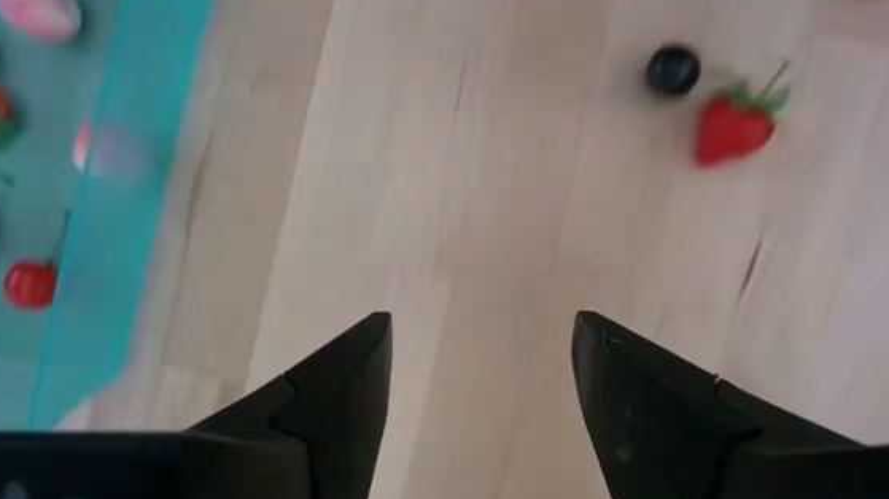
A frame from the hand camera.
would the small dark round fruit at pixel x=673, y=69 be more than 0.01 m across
yes
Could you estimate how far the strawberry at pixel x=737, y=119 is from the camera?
Approximately 0.24 m.
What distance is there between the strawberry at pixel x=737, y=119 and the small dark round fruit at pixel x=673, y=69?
Straight line: 0.04 m.
